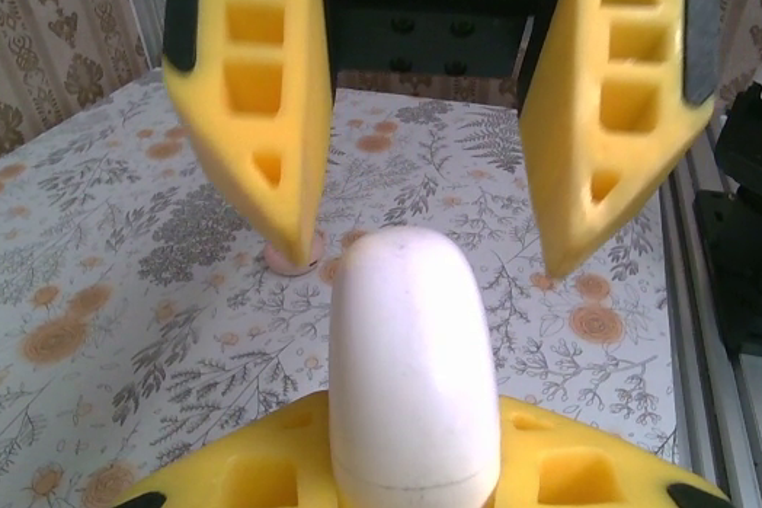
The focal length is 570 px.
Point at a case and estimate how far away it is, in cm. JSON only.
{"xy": [413, 377], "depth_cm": 6.1}
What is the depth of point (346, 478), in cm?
6.1
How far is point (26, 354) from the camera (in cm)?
40.4
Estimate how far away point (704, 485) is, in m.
0.062
